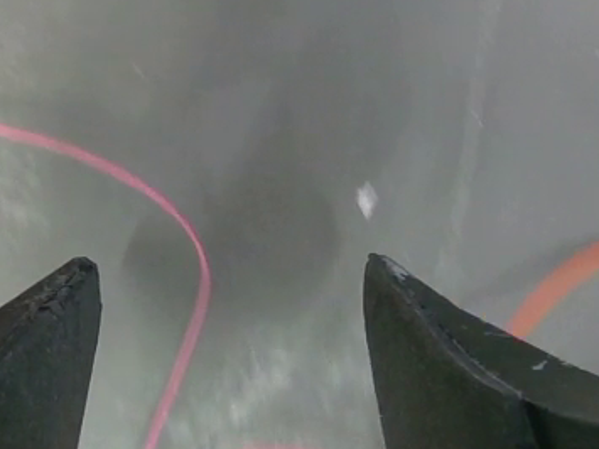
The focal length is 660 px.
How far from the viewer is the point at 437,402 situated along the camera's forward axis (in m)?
0.098

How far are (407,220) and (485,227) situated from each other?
0.021 meters

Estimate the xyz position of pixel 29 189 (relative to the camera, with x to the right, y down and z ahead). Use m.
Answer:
(-0.066, -0.008, 0.155)

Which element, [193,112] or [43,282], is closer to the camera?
[43,282]

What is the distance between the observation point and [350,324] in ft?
0.581

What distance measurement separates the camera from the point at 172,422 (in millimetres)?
175

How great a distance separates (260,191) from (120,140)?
1.45 inches

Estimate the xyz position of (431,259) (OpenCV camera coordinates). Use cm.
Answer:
(3.4, 0.9, 17.7)

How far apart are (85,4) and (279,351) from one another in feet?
0.328

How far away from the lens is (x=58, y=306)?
11.2 cm

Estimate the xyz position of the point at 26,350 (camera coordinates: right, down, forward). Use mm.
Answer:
(-41, 19, 95)

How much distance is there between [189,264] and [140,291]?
0.014 m

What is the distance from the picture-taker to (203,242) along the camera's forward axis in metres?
0.166

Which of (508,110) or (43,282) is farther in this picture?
(508,110)

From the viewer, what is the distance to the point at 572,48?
17.0cm

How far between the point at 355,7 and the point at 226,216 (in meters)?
0.060

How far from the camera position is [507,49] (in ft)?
0.549

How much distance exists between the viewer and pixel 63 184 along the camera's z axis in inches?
6.16

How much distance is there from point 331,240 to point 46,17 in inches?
3.49

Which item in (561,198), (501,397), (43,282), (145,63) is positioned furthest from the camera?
(561,198)

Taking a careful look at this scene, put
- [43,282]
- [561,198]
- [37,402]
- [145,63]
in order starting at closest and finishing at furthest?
[37,402], [43,282], [145,63], [561,198]

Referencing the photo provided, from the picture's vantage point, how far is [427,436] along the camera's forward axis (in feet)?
0.340

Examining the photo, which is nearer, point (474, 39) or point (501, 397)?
point (501, 397)
